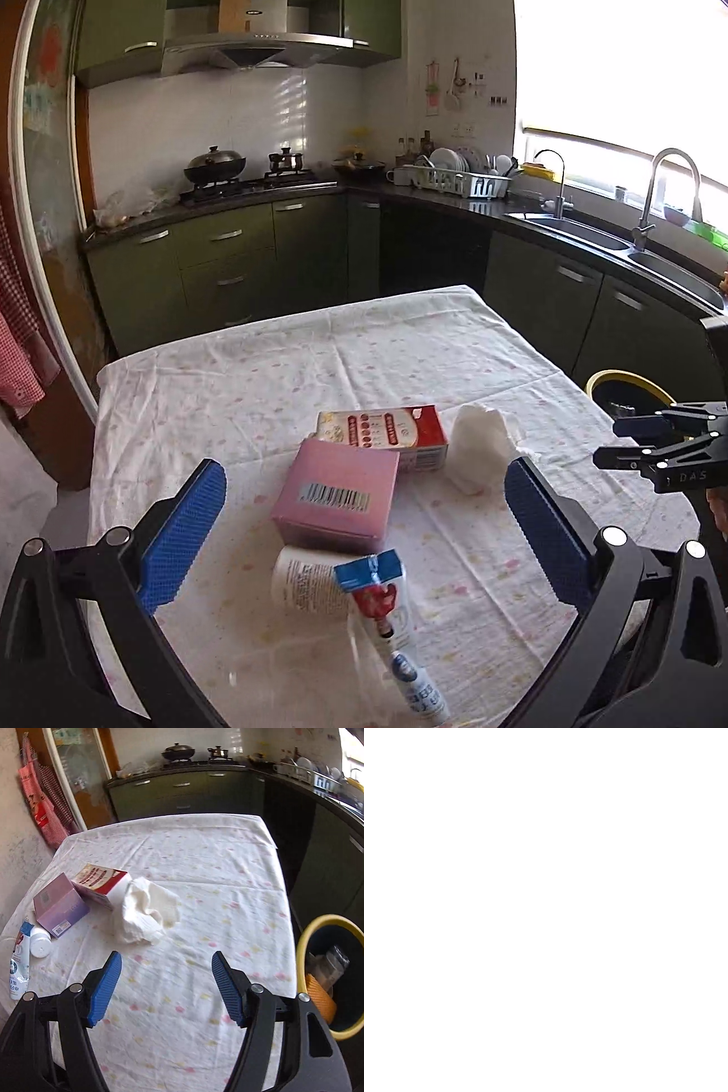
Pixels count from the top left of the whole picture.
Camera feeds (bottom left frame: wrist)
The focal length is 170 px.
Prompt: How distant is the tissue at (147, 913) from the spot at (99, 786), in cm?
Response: approx 149.0 centimeters

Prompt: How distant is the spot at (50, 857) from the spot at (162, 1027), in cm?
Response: approx 124.7 centimeters

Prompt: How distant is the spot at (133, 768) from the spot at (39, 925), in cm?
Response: approx 174.1 centimeters

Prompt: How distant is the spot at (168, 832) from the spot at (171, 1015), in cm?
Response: approx 38.0 centimeters

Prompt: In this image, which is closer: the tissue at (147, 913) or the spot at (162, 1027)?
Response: It looks like the spot at (162, 1027) is nearer.

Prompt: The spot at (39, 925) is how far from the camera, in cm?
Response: The spot at (39, 925) sits about 19.8 centimeters away.

